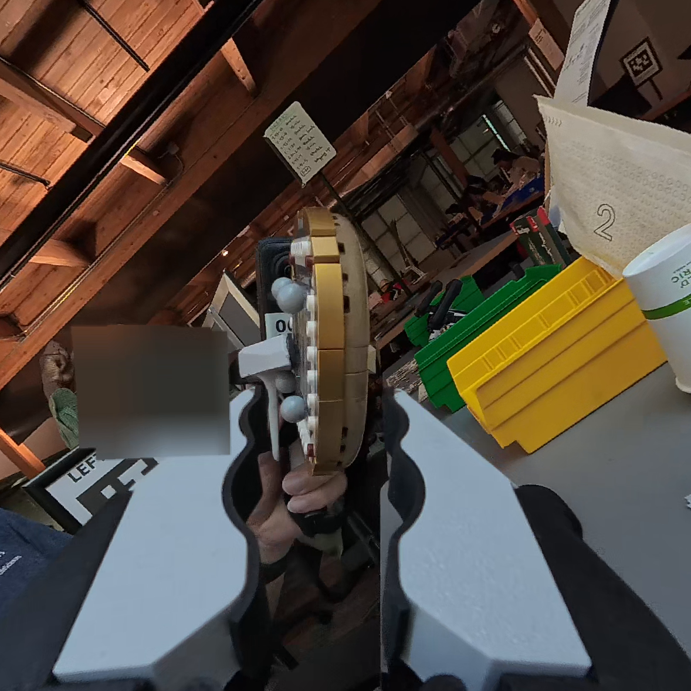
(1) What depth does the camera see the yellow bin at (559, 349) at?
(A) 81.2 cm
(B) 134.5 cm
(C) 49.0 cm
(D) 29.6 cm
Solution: C
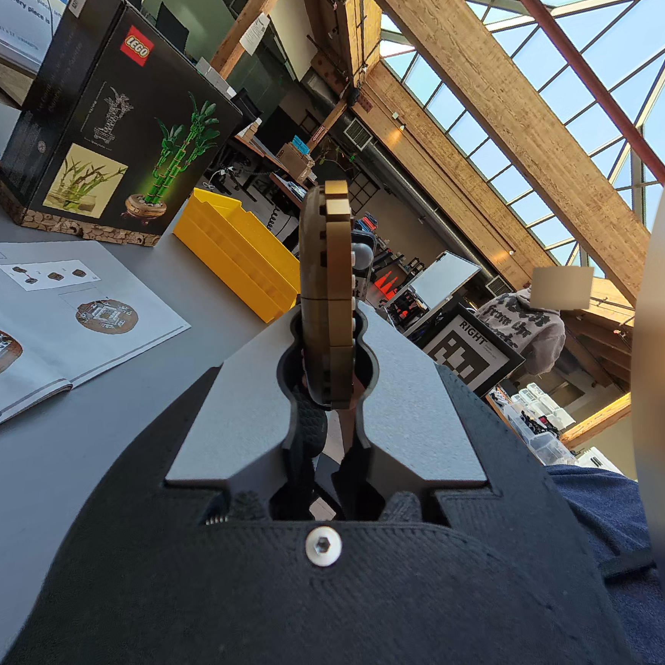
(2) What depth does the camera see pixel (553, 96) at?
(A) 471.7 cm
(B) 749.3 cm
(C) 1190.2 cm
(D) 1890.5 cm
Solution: A
